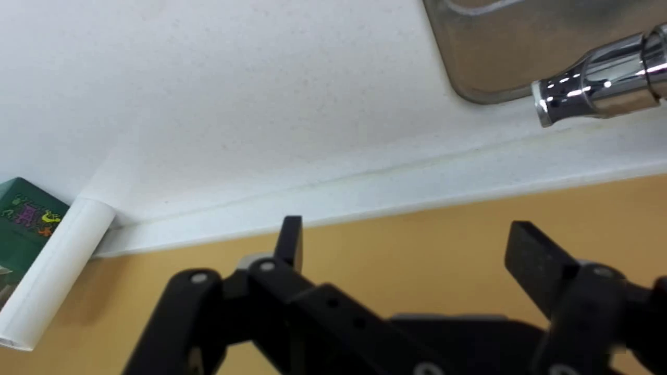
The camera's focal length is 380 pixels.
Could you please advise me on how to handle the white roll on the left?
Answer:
Please grip it gently around its sides so that it isn't crushed and doesn't unroll.
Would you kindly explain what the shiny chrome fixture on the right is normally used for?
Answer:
It looks like part of a faucet, which is normally used to dispense water.
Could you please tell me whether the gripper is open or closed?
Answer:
It is open.
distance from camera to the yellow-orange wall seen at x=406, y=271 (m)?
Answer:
0.360 m.
